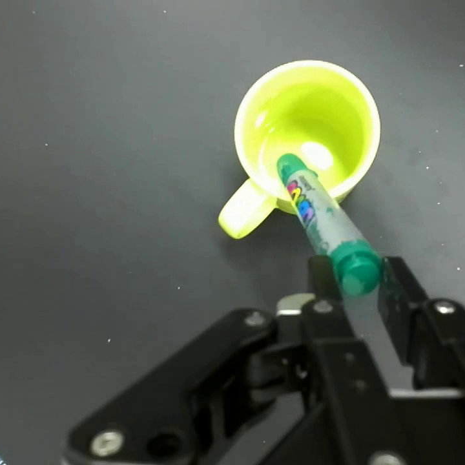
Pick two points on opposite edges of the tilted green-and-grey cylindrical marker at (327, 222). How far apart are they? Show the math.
True size ≈ 1.9 cm
Endpoints: (307, 236), (344, 212)
Size in the image = √((344 - 307)² + (236 - 212)²) = 44 px
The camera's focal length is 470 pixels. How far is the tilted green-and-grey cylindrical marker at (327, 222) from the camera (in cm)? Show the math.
Depth = focal length × true size / size in the image = 470 × 1.9 / 44 = 20.3 cm
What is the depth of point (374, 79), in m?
0.377
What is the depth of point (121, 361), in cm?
37.7
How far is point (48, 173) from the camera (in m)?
0.387
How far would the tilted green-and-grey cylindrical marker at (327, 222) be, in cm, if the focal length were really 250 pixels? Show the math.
Depth = focal length × true size / size in the image = 250 × 1.9 / 44 = 10.8 cm
